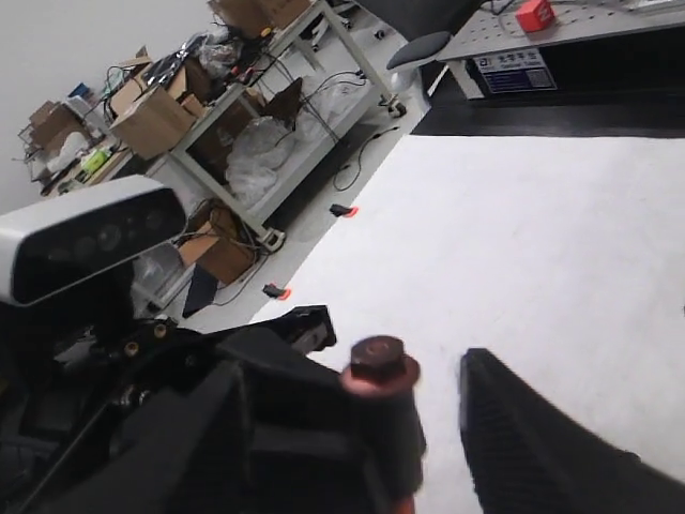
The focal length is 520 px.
What's the as-the-crow-flies distance from the point at x=290, y=247 to the point at x=65, y=35?
A. 2.17 m
B. 7.00 m
C. 3.90 m
D. 12.58 m
Answer:
A
Check which of the point at x=290, y=247 and the point at x=343, y=56 is farther from the camera.
A. the point at x=290, y=247
B. the point at x=343, y=56
Answer:
B
Give the depth of the point at x=50, y=67 relative to the camera.
A. 3.24 m
B. 0.92 m
C. 1.73 m
D. 0.49 m
Answer:
A
